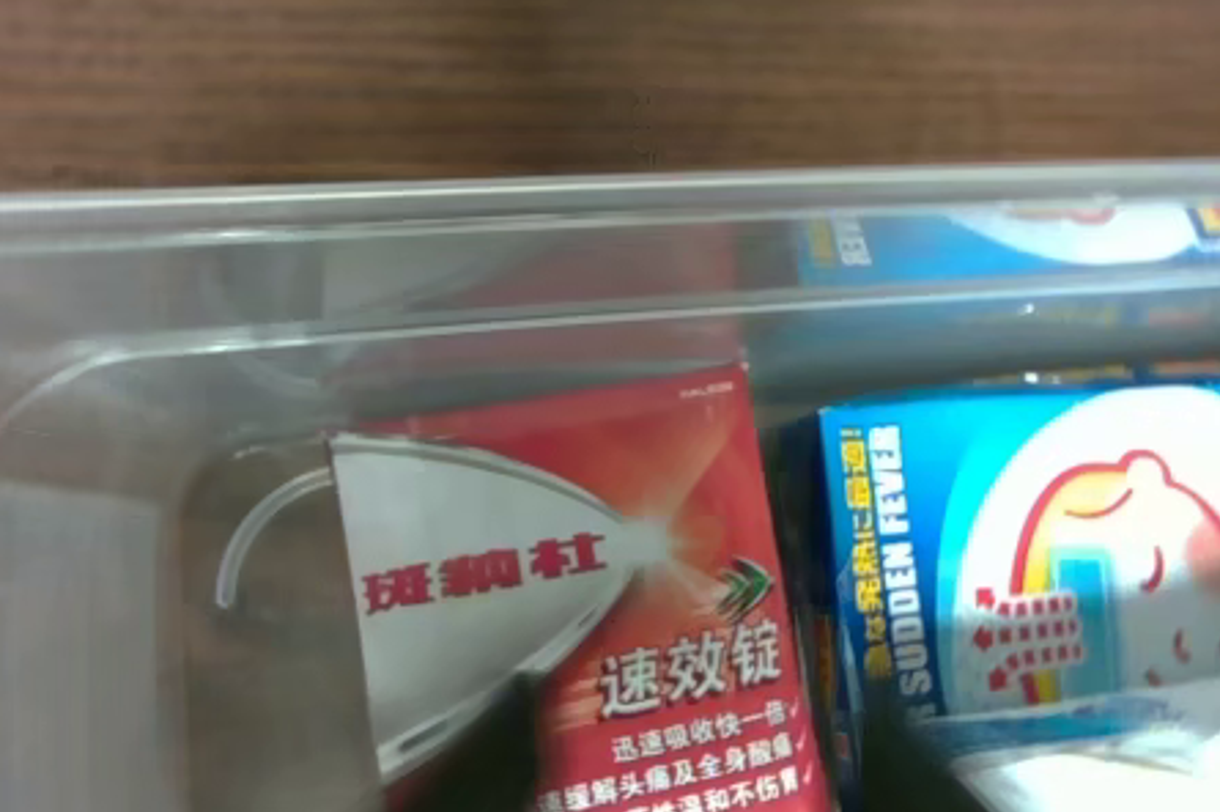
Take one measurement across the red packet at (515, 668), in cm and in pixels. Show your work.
Actual size ≈ 6.4 cm
Endpoints: (369, 692), (788, 624)
Apparent size = √((788 − 369)² + (692 − 624)²) = 424 px
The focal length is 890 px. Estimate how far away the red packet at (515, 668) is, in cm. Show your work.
Depth = focal length × actual size / apparent size = 890 × 6.4 / 424 = 13.4 cm
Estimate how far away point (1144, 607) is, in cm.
16.4
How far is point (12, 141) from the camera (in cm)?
16.5
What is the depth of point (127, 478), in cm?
16.0
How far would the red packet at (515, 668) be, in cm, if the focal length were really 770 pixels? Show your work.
Depth = focal length × actual size / apparent size = 770 × 6.4 / 424 = 11.6 cm
